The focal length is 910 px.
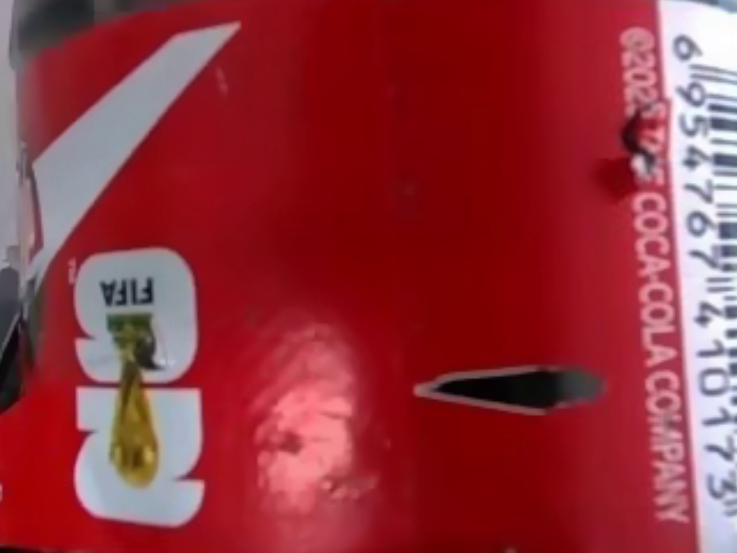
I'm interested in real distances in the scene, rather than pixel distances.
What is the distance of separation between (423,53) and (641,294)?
2.0 cm

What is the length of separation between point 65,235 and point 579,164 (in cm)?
3.4

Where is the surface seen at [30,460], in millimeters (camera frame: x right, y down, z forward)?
(-23, 12, 61)

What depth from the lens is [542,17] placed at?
0.055 m

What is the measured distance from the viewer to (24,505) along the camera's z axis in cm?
6.1

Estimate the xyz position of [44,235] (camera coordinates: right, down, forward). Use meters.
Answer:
(-0.023, -0.003, 0.062)

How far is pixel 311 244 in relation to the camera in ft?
0.183

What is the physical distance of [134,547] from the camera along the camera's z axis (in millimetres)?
58

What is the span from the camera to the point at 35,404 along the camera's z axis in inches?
2.40

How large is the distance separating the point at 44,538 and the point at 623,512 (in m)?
0.037

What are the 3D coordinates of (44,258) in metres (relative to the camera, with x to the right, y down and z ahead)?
(-0.023, -0.001, 0.062)

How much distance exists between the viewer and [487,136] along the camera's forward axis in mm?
55

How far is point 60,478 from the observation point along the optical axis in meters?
0.059

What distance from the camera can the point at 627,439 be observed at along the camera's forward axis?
0.186ft

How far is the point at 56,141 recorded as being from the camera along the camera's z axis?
6.1cm

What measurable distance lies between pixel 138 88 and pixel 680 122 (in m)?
0.035
